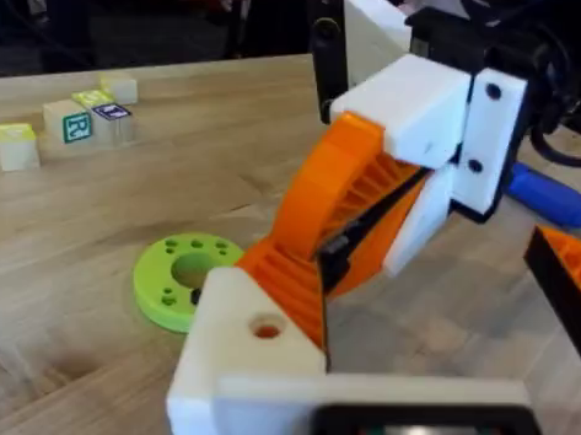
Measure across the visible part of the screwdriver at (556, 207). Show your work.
True size: about 4.8 cm
Edges: (550, 220), (567, 186)
Apparent size = sqrt((567 - 550)^2 + (220 - 186)^2) = 38 px
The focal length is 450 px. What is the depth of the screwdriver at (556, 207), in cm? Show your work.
Depth = focal length * true size / apparent size = 450 * 4.8 / 38 = 56.8 cm
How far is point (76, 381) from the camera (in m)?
0.277
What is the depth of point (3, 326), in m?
0.292
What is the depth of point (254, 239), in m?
0.417
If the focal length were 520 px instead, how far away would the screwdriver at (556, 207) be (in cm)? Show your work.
Depth = focal length * true size / apparent size = 520 * 4.8 / 38 = 65.7 cm
